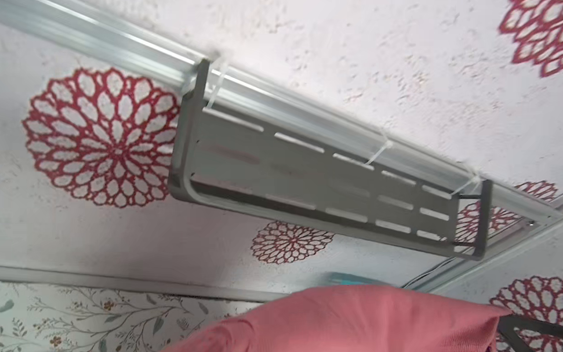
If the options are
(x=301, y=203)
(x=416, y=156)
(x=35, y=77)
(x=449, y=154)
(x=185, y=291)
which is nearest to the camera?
(x=35, y=77)

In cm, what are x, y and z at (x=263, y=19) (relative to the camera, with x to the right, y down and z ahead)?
(-2.0, -13.8, 30.4)

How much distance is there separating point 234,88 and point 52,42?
165mm

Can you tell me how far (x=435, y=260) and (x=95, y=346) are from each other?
77.9 cm

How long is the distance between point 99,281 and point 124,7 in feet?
1.42

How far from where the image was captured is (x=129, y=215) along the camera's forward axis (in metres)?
0.43

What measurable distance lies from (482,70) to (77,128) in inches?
18.81

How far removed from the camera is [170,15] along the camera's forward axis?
27.3 centimetres

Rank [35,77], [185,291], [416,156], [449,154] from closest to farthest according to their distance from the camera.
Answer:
[35,77] < [416,156] < [449,154] < [185,291]

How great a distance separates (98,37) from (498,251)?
0.84 m

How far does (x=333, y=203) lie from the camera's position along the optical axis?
40.1cm

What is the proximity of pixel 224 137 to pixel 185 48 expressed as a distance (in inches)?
3.41

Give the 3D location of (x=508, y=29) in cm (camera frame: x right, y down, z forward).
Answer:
(23.2, -14.2, 39.1)

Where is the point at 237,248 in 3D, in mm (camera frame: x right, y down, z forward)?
(-89, 132, 577)

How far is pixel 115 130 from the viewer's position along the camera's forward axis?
1.098 ft

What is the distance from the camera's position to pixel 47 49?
257 mm

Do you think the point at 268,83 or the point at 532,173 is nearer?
the point at 268,83

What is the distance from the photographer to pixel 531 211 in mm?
655

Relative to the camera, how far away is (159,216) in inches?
17.95

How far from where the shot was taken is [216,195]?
1.000ft

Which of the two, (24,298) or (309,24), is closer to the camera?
(309,24)

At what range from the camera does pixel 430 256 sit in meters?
0.80

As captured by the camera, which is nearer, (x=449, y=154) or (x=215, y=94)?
(x=215, y=94)
